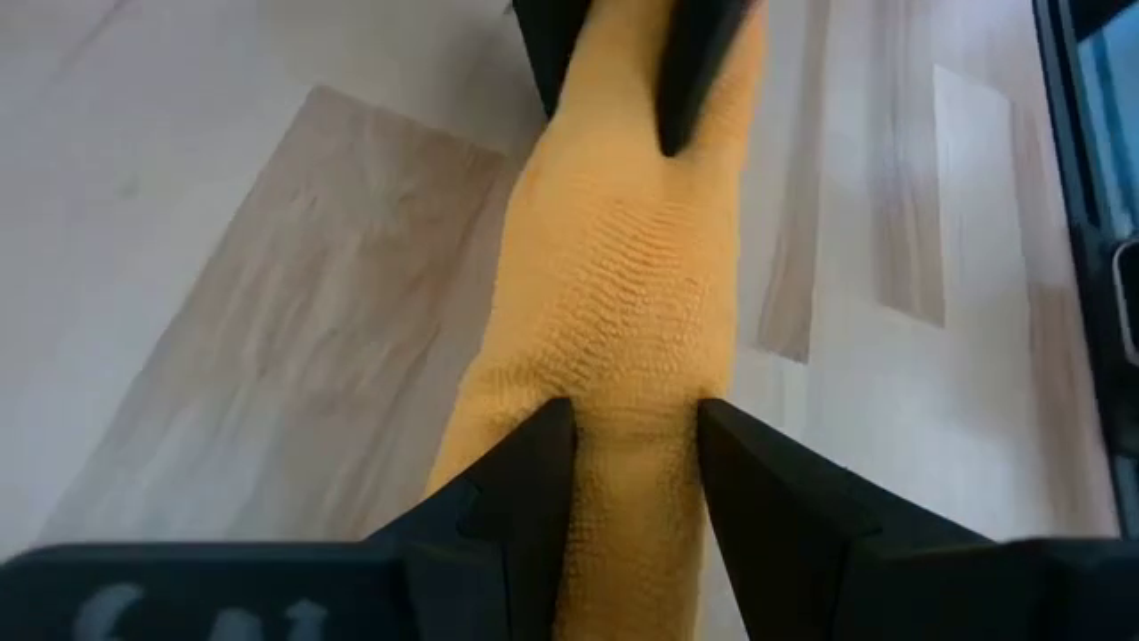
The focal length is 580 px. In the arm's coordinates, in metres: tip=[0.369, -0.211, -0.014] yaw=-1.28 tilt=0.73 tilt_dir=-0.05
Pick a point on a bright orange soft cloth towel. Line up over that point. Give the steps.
Bright orange soft cloth towel: at (611, 330)
Where the gripper would land: (627, 426)
Offset right in the picture ≈ -0.005 m
Offset up in the picture ≈ 0.017 m
Picture right, in the arm's axes = (cos(yaw), sin(yaw)) = (cos(-1.28), sin(-1.28)) = (0.287, -0.958)
Picture up, in the arm's axes = (-sin(yaw), cos(yaw)) = (0.958, 0.287)
Move = offset right · picture right + offset up · picture up = -0.005 · (0.287, -0.958) + 0.017 · (0.958, 0.287) = (0.015, 0.010) m
Target = tip + move = (0.369, -0.211) + (0.015, 0.010) = (0.384, -0.201) m
Length of the move = √(0.015² + 0.010²) = 0.018 m
Lined up already (within 0.02 m)? 0.018 < 0.02, so yes
